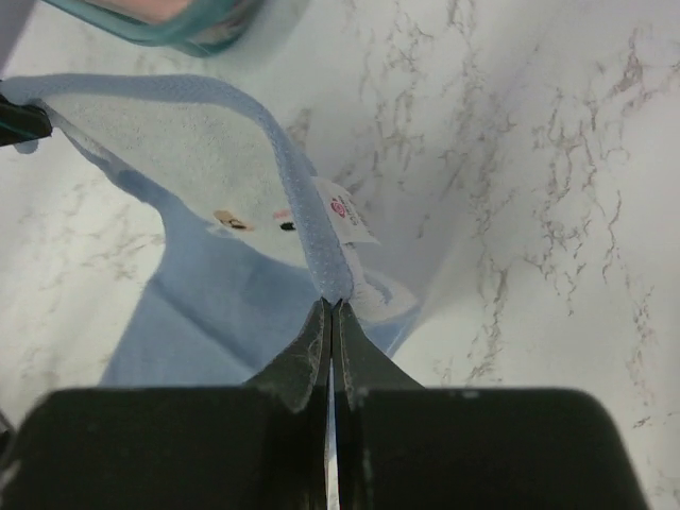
Give the depth of the surface at (x=455, y=302) relative to the camera.
A: 33 centimetres B: 102 centimetres C: 58 centimetres D: 179 centimetres
A: 33 centimetres
Who is nearer to the camera, the surface at (x=506, y=215) or the surface at (x=71, y=380)?
A: the surface at (x=506, y=215) B: the surface at (x=71, y=380)
A: the surface at (x=506, y=215)
If I'm looking through this camera, how far away is the surface at (x=564, y=240)?
A: 53 centimetres B: 31 centimetres C: 18 centimetres
B: 31 centimetres
What's nearer the camera in this picture, the surface at (x=247, y=369) or the surface at (x=505, y=318)?
A: the surface at (x=505, y=318) B: the surface at (x=247, y=369)
A: the surface at (x=505, y=318)
What distance is the surface at (x=167, y=248) from the camera at?
A: 80 centimetres B: 274 centimetres C: 43 centimetres D: 148 centimetres
C: 43 centimetres
